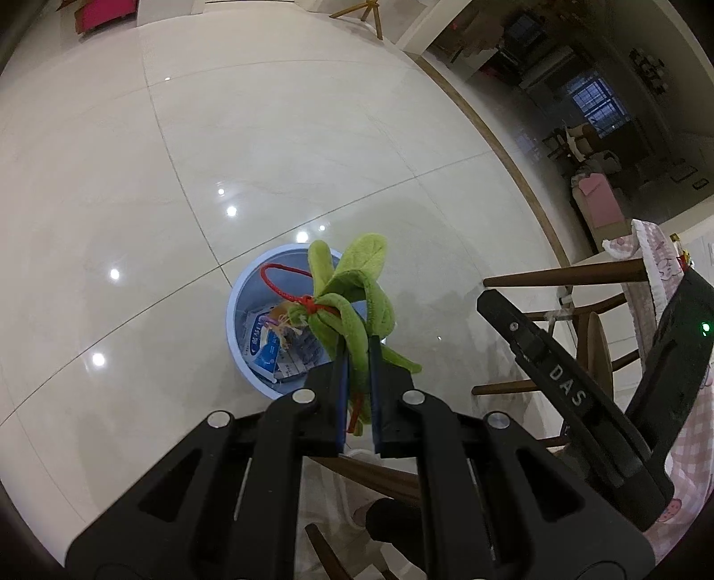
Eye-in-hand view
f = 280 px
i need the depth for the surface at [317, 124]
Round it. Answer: 35 inches
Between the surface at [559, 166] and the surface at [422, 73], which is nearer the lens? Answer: The surface at [422, 73]
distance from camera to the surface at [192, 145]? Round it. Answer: 25 inches
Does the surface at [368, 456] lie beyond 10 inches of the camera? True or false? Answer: True
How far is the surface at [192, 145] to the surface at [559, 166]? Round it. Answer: 158 inches
